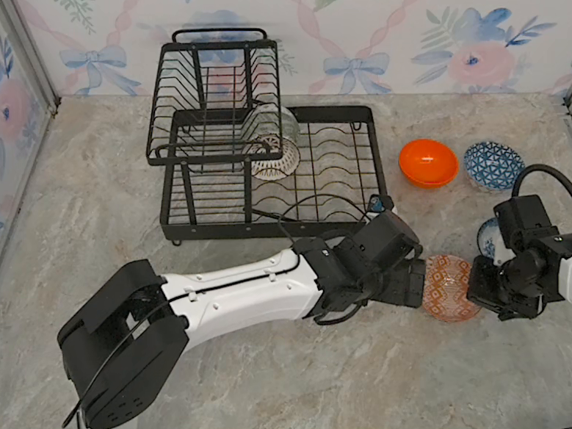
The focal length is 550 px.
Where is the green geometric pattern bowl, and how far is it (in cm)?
(286, 123), 110.2 cm
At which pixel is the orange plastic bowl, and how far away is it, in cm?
(426, 164), 106.8 cm
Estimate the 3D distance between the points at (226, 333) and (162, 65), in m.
0.563
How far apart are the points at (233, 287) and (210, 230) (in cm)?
42.1
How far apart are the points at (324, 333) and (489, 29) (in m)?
0.689
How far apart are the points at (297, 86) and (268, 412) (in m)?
0.675
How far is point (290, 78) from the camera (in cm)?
121.9
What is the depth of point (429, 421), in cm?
81.5
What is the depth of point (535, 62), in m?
1.189
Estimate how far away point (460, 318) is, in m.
0.894
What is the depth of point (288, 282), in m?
0.569
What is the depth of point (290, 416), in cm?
81.9
